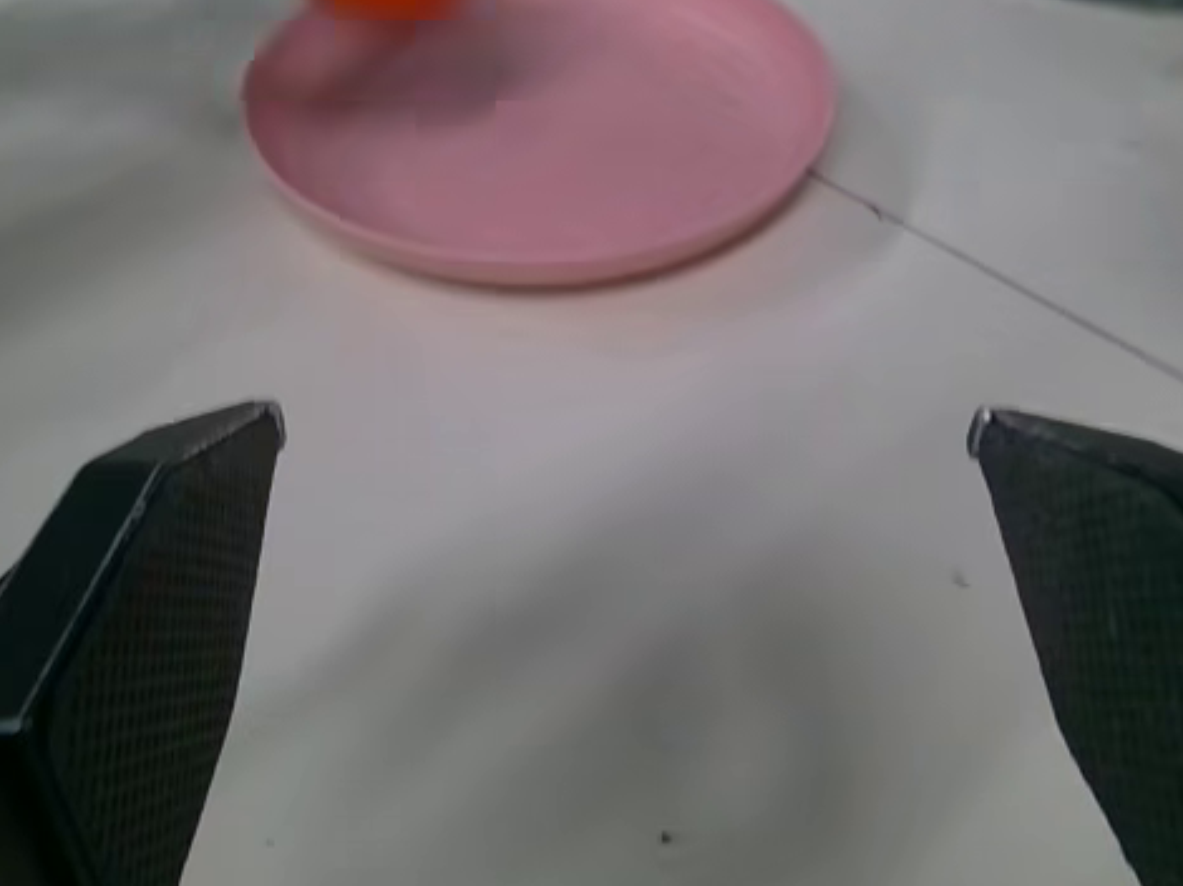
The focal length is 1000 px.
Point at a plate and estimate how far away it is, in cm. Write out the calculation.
Position in the image: (572, 119)
Edges: (245, 114), (834, 114)
Apparent span = 834 − 245 = 589 px
True span ≈ 19.5 cm
Depth = focal length × true span / apparent span = 1000 × 19.5 / 589 = 33.1 cm
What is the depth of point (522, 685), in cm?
20.4
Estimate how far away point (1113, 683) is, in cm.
7.9
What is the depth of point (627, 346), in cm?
27.5
